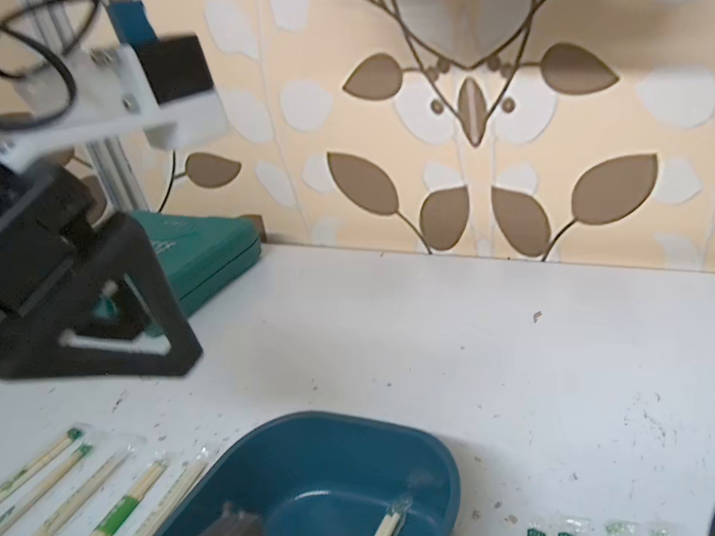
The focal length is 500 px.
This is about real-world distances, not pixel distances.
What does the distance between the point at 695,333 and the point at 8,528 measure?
1.963 ft

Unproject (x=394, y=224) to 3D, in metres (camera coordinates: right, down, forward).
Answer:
(0.056, -0.058, 0.707)

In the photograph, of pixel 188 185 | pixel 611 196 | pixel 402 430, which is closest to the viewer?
pixel 402 430

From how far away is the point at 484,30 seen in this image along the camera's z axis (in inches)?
21.04

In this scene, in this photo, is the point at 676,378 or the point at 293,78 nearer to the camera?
the point at 676,378

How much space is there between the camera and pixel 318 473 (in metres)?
0.387

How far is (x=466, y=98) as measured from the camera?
578mm

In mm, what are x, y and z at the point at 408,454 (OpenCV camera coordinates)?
(37, 117, 339)

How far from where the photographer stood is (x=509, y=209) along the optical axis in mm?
611

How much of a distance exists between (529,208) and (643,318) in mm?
195

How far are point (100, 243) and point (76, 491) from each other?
12.79 inches

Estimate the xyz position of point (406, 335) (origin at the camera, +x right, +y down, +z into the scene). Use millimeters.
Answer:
(57, 67, 540)

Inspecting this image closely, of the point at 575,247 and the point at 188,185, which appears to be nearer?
the point at 575,247

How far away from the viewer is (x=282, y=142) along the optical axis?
735 mm

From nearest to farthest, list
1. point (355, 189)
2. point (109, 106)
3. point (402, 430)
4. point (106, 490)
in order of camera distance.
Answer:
point (109, 106)
point (402, 430)
point (106, 490)
point (355, 189)

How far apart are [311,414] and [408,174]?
0.370m

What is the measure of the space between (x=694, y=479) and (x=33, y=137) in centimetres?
41.5

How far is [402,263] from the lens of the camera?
671 mm

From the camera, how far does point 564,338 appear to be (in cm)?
47.1

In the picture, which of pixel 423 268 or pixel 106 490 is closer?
pixel 106 490

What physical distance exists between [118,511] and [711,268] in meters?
0.622

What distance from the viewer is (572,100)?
517 mm

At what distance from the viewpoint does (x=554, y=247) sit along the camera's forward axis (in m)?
0.602
